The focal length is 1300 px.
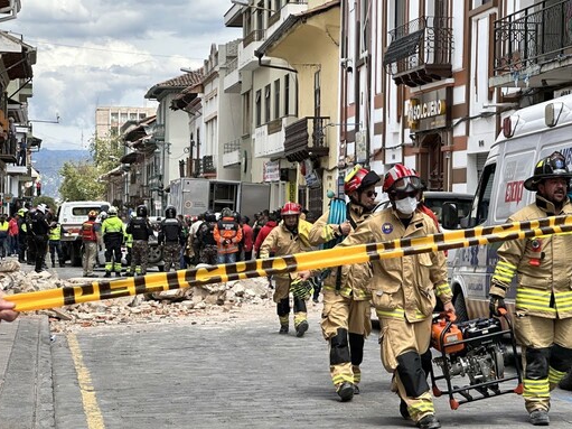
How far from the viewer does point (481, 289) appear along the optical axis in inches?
519

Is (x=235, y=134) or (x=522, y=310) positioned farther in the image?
(x=235, y=134)

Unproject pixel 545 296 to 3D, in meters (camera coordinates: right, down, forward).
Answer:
(1.85, 0.58, 9.24)

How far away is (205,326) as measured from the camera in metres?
18.9

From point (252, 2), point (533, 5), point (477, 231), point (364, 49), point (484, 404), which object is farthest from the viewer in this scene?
point (252, 2)

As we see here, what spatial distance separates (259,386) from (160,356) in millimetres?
3142

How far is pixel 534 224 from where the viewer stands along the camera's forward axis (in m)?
8.73

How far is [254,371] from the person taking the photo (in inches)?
506

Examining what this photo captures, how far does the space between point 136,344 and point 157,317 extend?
4723 millimetres

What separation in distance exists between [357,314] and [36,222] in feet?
77.5

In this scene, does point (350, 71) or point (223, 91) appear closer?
point (350, 71)

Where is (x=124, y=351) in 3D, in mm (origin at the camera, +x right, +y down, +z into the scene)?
(-1891, 1602, 15249)

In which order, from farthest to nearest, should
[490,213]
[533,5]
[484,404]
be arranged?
[533,5] → [490,213] → [484,404]

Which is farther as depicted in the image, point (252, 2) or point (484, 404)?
point (252, 2)

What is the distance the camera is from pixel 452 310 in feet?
31.1

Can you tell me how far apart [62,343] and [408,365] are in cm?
854

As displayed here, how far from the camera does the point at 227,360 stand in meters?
14.0

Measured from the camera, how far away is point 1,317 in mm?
4414

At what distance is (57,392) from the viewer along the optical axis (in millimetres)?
11390

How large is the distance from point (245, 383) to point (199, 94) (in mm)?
60591

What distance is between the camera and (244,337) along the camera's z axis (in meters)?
16.9

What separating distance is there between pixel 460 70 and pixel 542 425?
1943 centimetres

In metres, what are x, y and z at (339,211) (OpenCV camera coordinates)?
(0.50, -0.03, 12.13)
